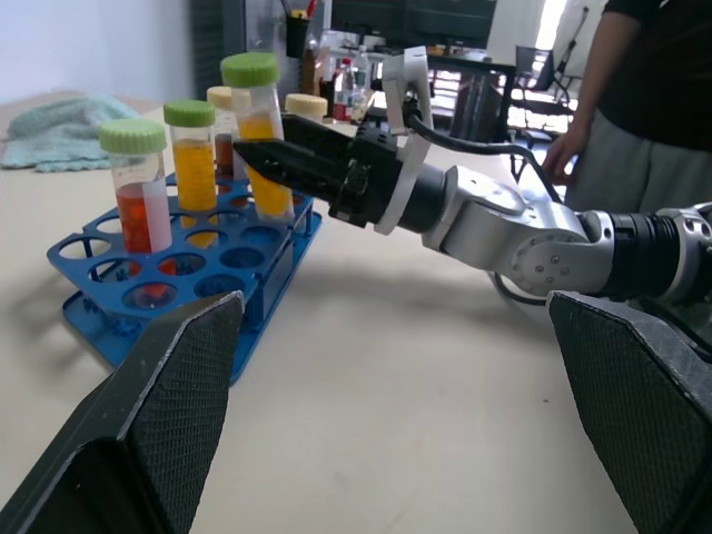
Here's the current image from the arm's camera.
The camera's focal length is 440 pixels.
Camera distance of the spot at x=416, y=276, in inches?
About 14.3 in.
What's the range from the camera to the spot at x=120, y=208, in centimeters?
About 25.7 cm.
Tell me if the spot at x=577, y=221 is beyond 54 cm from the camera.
No.
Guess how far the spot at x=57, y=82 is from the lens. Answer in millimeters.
About 772 mm.
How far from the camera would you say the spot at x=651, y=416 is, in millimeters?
About 67 mm.
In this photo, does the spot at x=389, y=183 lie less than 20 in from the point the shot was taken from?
Yes.
